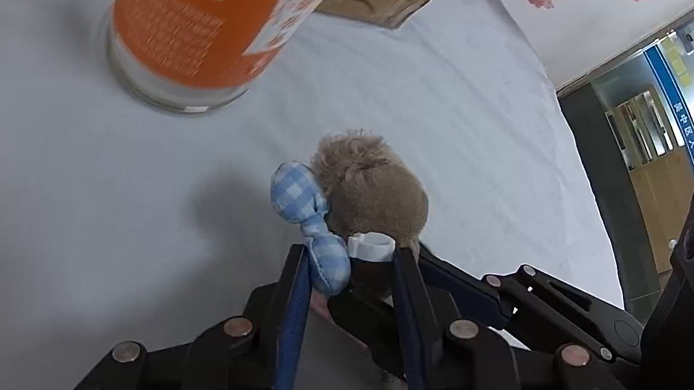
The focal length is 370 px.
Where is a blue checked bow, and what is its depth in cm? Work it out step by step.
Position in the image: (299, 199)
Opposite edges: (280, 165), (342, 288)
Apparent size = √((342 − 280)² + (288 − 165)²) = 138 px
Physical size ≈ 4.5 cm
Distance from the camera = focal length × physical size / apparent size = 370 × 4.5 / 138 = 12.1 cm
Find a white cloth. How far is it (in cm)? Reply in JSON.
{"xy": [43, 219], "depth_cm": 10.3}
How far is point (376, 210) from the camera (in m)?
0.13
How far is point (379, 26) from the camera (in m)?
0.30
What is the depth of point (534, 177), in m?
0.39
